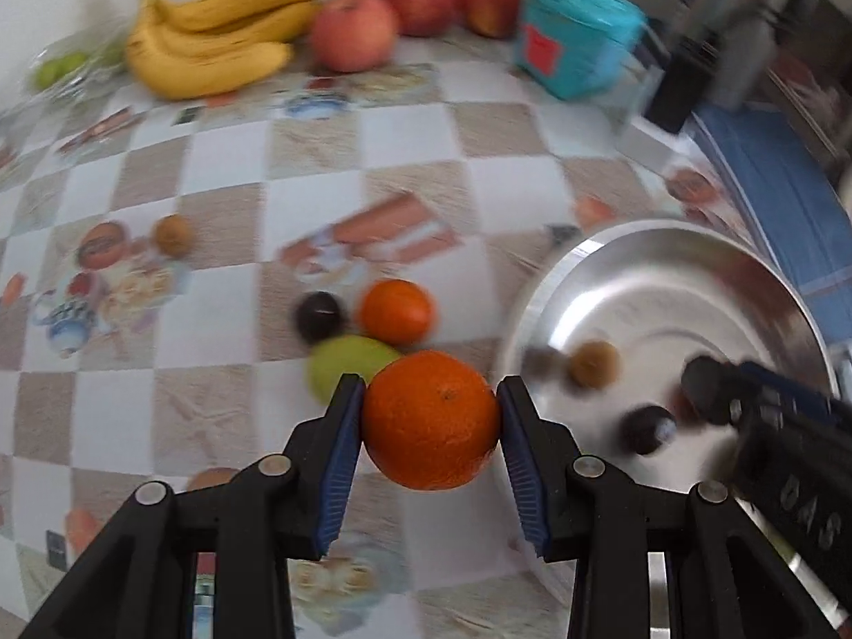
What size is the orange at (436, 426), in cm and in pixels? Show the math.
Physical size ≈ 4.0 cm
Opposite edges: (367, 387), (489, 456)
Size in the image = √((489 − 367)² + (456 − 387)²) = 140 px
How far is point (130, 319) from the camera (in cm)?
21.5
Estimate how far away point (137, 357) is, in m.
0.20
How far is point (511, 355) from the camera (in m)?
0.18
